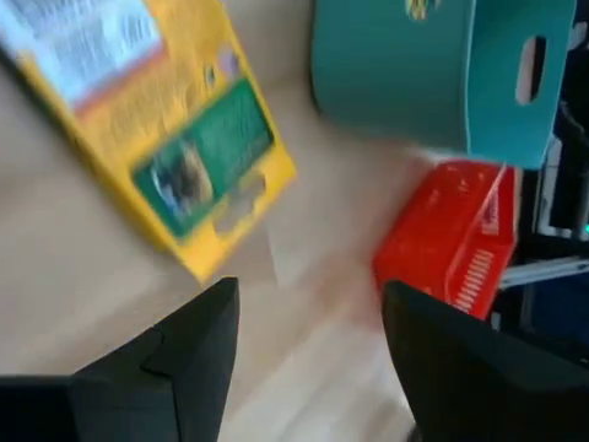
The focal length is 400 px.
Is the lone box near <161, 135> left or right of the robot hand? Left
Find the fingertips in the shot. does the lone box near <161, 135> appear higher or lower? Higher
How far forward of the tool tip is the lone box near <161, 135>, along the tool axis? 0.036m
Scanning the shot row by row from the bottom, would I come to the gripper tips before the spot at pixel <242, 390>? No
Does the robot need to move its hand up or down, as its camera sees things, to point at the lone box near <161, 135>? Up
